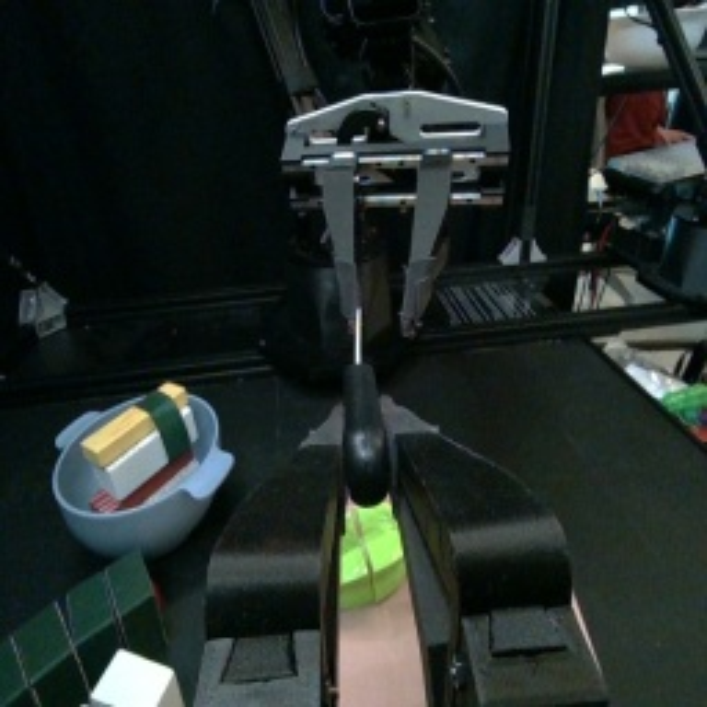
- the surface at 172,473 depth value: 13 in
- farthest of the surface at 689,341 and the surface at 56,214: the surface at 689,341
- the surface at 172,473 to the surface at 498,614 straight line: 13 in
- the surface at 506,31 vs the surface at 498,614 closest: the surface at 498,614
- the surface at 631,111 distance from lens: 85 in
